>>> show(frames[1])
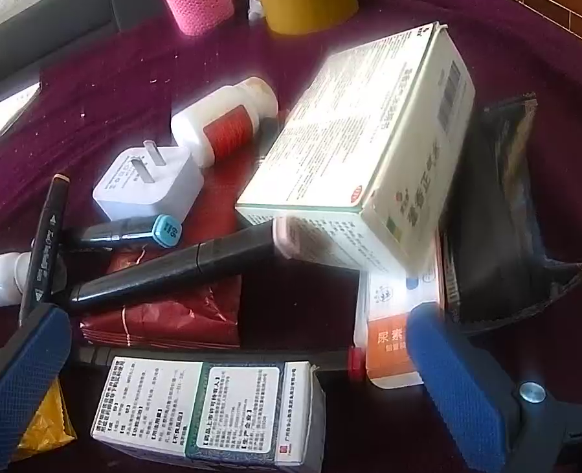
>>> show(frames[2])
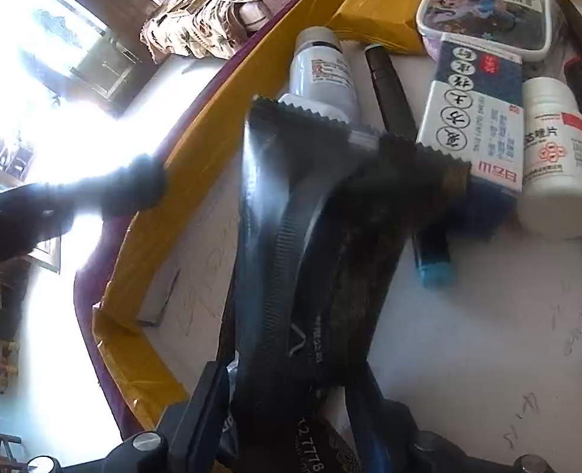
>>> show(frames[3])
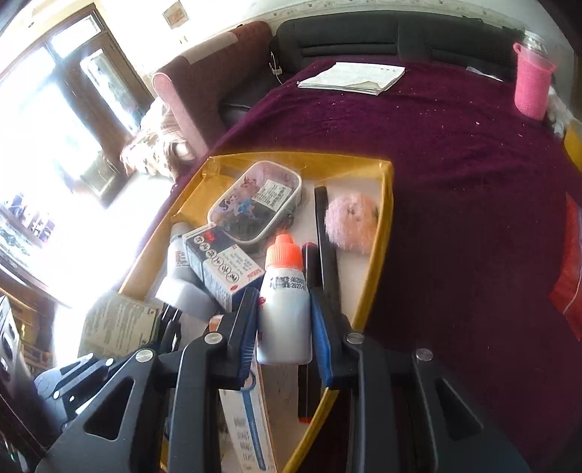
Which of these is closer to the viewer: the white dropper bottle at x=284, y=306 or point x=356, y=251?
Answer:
the white dropper bottle at x=284, y=306
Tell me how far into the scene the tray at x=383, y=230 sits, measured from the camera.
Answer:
16.0 cm
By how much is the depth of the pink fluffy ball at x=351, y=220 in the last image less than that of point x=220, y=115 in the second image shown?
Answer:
2.8 cm
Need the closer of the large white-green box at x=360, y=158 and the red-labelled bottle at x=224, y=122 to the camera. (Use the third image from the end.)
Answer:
the large white-green box
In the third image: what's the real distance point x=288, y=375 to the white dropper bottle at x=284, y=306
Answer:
8.3 cm
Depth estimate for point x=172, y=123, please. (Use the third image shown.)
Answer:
122.1 cm
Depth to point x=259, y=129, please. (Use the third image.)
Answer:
34.8 cm
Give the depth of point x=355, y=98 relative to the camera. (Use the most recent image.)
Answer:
33.6 cm
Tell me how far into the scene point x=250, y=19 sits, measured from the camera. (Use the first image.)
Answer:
41.2 cm
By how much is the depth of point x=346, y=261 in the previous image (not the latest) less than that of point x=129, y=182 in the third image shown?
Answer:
213.1 cm
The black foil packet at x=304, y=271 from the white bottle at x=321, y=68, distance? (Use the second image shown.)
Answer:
12.0 cm
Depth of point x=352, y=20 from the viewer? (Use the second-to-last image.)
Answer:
19.2 cm
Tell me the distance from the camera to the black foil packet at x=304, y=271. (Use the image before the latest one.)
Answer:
8.6 cm
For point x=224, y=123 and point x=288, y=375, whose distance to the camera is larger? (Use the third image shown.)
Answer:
point x=224, y=123
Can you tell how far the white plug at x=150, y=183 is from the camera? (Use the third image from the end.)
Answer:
17.6 cm
